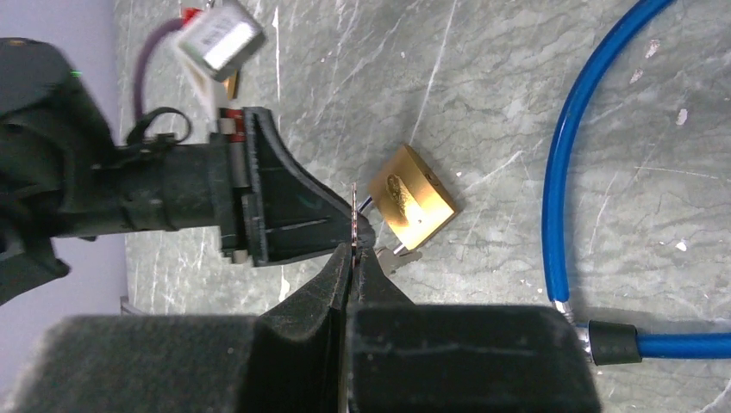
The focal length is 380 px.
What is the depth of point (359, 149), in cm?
33.4
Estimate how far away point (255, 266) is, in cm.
23.8
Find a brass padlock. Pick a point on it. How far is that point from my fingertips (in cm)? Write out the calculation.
Where the fingertips would meet: pixel (357, 251), depth ≈ 14.9 cm
Brass padlock: pixel (415, 202), depth ≈ 28.0 cm
Forward = object depth - fingertip depth = 28.0 - 14.9 = 13.1 cm
Right of the fingertips ≈ 3.8 cm
Down from the fingertips ≈ -2.0 cm
Total distance = √(forward² + right² + down²) = √(13.1² + 3.8² + (-2.0)²) = 13.8 cm
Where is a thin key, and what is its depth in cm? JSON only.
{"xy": [391, 261], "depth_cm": 31.4}
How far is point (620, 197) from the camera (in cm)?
21.2
